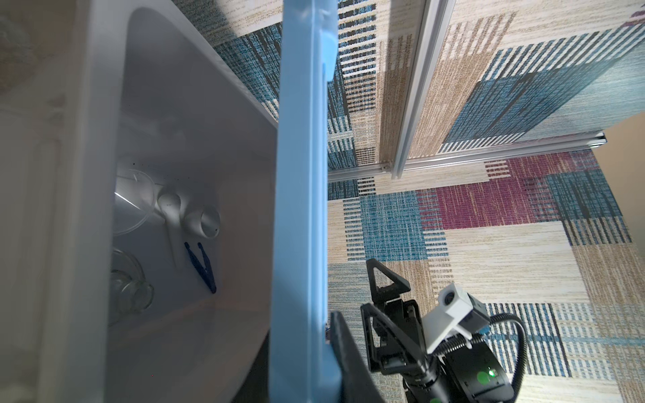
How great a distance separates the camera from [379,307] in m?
0.373

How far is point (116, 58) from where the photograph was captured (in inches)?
3.72

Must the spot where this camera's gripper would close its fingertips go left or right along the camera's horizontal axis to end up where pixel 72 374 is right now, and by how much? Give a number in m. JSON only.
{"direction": "left", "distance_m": 0.080}

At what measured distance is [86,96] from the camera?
0.082 metres

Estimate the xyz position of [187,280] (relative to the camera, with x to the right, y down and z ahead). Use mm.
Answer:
(-177, 117, 327)

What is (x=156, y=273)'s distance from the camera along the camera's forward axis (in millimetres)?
283

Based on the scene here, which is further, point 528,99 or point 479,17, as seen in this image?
point 528,99

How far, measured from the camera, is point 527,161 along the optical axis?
701mm

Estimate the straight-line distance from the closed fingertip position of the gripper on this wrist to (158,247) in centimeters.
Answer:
27.5

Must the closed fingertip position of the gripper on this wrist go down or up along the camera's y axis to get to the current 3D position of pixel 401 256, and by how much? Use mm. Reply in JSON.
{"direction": "down", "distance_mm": 138}

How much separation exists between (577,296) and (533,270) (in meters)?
0.099

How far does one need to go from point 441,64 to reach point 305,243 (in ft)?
1.576

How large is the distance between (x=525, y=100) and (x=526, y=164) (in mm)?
306

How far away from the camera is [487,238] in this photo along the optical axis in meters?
0.678

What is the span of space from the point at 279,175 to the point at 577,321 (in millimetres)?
919

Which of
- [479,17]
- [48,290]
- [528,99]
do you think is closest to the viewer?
[48,290]

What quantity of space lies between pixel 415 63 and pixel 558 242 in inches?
26.98

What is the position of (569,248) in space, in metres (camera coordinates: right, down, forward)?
(0.715, 0.139, 0.619)

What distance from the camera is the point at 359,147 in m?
0.697

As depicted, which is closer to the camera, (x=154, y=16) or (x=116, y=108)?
(x=116, y=108)

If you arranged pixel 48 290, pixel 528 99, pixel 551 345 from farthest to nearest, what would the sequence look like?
pixel 551 345 > pixel 528 99 > pixel 48 290

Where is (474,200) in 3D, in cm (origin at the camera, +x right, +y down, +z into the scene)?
(52.4, 1.7, 71.4)

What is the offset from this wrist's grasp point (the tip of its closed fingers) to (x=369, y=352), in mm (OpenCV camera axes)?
(77, 137, 192)

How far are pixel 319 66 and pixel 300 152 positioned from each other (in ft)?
0.085

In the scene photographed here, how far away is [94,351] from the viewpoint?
83 millimetres

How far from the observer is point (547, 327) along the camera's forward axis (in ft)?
1.943

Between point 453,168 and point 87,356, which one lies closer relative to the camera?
point 87,356
